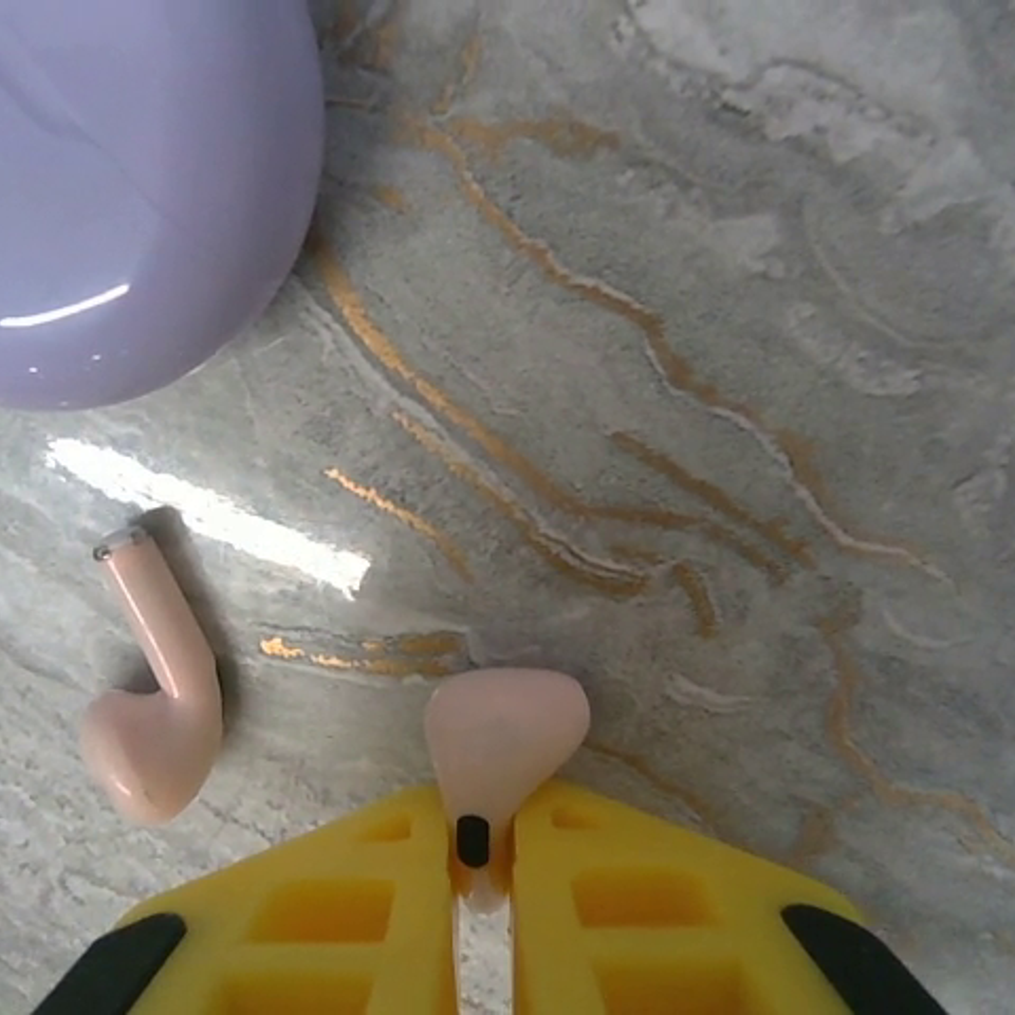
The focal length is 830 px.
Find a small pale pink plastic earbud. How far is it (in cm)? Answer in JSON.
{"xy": [153, 745], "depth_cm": 8.7}
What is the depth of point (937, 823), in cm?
8.5
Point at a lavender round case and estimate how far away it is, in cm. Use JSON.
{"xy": [53, 195], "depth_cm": 5.8}
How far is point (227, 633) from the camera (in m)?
0.092
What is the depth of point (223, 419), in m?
0.084
